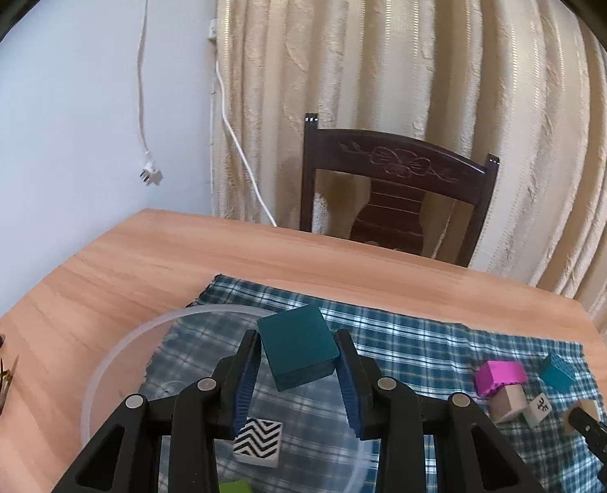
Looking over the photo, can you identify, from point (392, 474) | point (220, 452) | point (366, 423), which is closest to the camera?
point (392, 474)

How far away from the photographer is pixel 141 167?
1.650ft

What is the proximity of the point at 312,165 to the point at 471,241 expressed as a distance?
350 millimetres

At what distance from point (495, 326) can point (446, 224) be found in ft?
1.10

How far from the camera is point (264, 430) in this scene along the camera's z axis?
0.429ft

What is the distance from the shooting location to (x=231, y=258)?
36.2 cm

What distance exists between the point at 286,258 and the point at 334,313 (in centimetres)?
12.9

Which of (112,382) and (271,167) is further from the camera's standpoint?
(271,167)

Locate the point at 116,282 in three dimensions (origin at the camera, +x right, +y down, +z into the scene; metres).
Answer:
(-0.270, 0.044, 0.288)

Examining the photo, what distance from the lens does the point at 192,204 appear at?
734 millimetres

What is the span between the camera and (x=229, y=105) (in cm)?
58.9

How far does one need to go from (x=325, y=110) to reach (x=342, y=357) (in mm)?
548

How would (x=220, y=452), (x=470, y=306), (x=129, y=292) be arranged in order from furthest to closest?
(x=470, y=306)
(x=129, y=292)
(x=220, y=452)

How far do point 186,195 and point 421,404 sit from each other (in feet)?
2.54

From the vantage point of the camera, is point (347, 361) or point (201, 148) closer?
point (347, 361)

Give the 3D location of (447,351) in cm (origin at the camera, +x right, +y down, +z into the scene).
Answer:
(16.4, 11.3, 23.2)

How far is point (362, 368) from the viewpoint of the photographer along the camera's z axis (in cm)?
8.3

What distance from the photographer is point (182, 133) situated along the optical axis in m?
0.60

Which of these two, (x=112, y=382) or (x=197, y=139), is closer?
(x=112, y=382)

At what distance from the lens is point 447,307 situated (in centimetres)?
30.5

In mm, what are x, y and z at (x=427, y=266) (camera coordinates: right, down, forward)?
(212, 30, 394)

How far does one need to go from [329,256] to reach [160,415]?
0.35 metres

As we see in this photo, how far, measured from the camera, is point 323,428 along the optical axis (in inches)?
6.29
